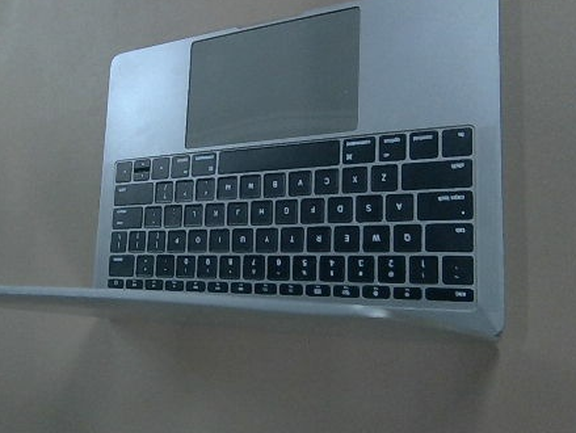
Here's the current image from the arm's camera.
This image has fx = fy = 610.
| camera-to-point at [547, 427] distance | 13 inches |
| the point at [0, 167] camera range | 22 inches |
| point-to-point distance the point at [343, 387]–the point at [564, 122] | 8 inches |
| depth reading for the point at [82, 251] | 20 inches |
